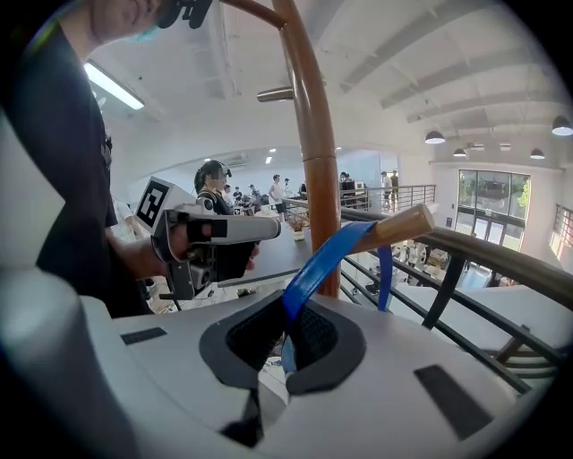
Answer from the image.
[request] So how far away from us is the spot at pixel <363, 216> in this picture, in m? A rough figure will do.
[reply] 0.76 m
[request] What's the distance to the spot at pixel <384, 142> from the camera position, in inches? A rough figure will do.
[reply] 128 in
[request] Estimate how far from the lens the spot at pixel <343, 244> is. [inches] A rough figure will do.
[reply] 4 in
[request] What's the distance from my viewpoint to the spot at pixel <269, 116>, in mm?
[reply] 2459 mm
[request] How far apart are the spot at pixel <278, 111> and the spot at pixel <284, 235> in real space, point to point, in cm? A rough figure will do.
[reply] 281 cm
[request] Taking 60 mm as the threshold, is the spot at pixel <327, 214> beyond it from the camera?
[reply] Yes
